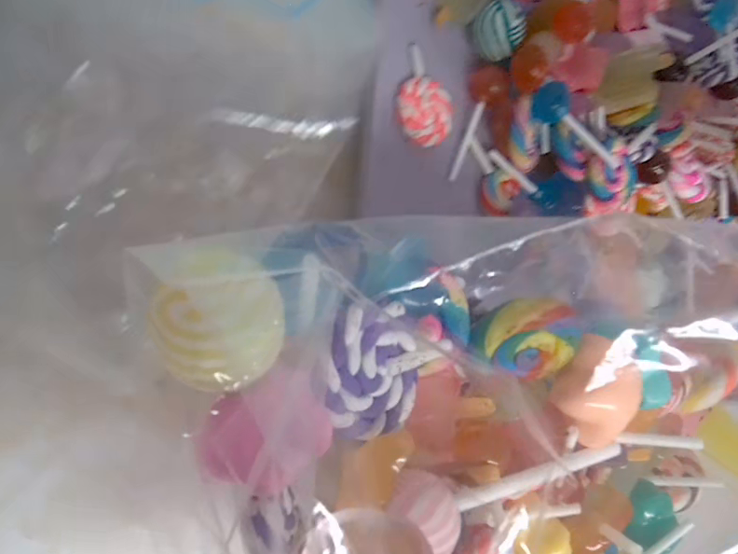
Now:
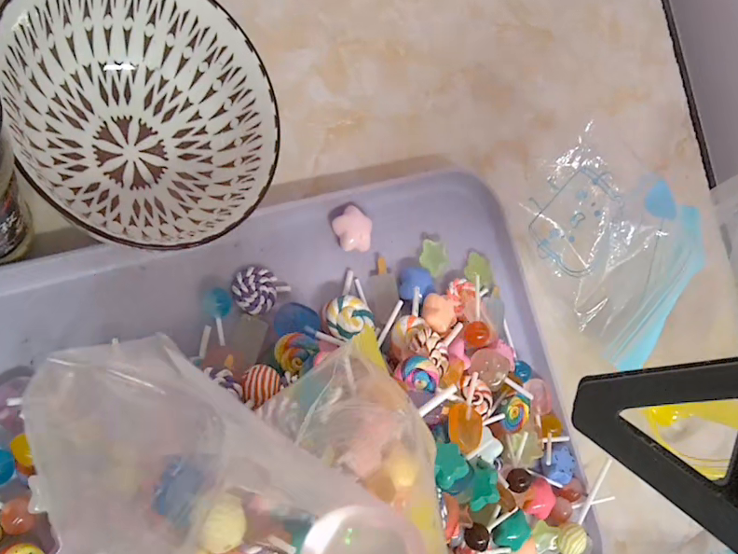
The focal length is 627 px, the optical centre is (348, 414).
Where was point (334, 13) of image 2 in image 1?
out of view
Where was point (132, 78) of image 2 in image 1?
out of view
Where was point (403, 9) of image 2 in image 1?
out of view
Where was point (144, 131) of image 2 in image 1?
out of view
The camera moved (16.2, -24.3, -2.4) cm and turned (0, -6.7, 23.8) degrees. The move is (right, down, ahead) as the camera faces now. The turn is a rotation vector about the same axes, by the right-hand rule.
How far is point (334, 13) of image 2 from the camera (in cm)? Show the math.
In image 1: out of view, so can't triangulate
Depth ≈ 37.0 cm
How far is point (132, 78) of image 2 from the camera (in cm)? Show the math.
In image 1: out of view, so can't triangulate
Depth ≈ 29.2 cm
